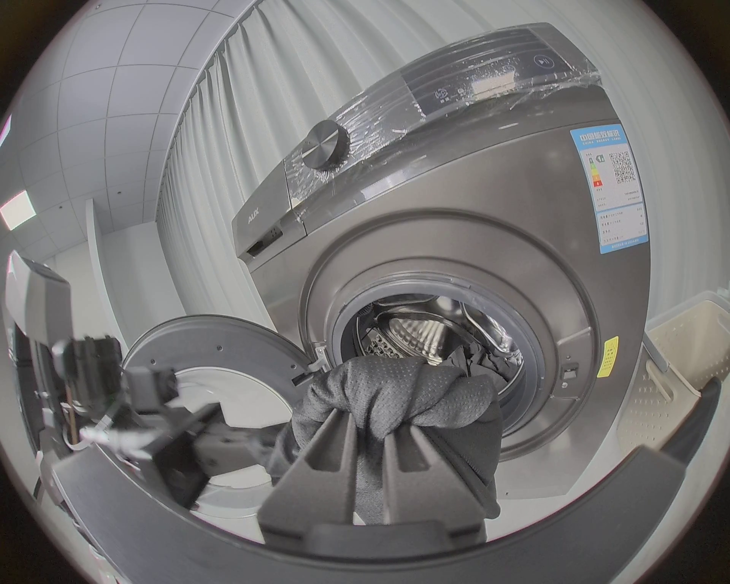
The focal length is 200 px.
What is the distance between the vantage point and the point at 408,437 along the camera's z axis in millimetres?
55

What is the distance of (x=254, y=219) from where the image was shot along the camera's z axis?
305 millimetres

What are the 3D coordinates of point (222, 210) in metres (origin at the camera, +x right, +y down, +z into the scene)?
(-1.066, -0.600, 1.204)

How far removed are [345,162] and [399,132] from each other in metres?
0.07

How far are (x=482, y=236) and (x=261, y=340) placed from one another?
1.137ft

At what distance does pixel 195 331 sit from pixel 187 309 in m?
3.74

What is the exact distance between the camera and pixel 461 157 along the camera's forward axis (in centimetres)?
14.4

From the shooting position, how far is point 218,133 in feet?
3.25

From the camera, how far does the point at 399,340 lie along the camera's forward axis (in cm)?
65.1

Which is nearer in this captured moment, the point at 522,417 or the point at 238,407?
the point at 522,417

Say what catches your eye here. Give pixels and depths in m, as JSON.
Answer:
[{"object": "garment", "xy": [395, 392], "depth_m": 0.056}]

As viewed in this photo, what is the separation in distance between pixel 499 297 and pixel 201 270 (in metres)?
2.50

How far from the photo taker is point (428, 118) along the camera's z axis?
0.14m

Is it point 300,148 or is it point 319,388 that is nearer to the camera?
point 319,388

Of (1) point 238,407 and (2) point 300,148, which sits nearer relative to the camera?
(2) point 300,148

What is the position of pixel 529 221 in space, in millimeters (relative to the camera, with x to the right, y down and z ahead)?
(144, -62, 138)

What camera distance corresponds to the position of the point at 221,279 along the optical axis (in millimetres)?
1539

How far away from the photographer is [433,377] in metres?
0.06
